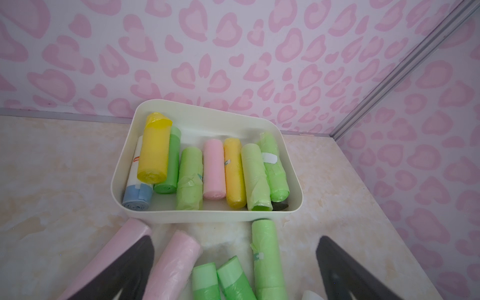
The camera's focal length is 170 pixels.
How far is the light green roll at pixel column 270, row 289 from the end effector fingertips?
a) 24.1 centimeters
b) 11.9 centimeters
a)
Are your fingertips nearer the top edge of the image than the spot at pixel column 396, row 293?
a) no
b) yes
b)
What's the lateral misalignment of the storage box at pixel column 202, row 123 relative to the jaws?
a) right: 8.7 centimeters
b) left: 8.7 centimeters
b)
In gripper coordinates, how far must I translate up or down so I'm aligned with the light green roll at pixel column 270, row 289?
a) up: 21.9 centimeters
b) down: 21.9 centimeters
b)
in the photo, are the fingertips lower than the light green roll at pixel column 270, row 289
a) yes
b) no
b)
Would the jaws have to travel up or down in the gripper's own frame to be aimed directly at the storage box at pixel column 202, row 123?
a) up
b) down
b)
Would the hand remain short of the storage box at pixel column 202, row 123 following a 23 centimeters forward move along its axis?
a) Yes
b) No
a)
